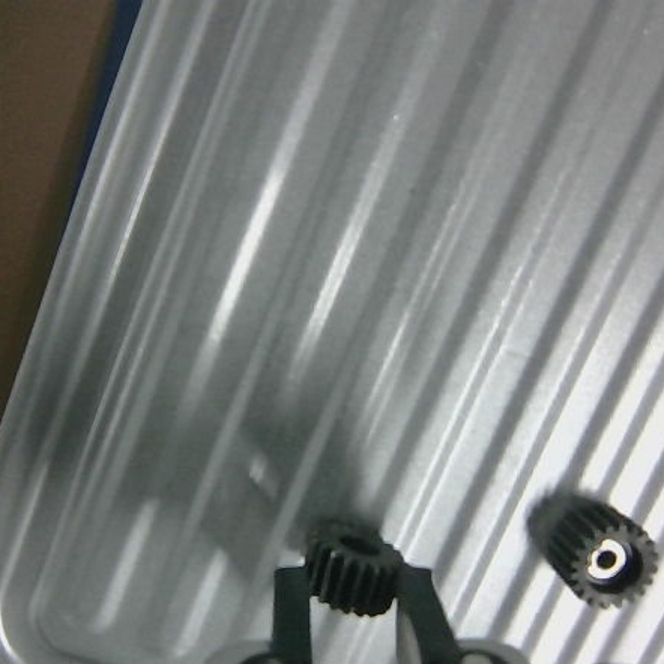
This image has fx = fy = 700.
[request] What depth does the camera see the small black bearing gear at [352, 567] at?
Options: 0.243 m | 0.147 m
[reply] 0.147 m
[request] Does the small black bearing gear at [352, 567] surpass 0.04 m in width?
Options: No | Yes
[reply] No
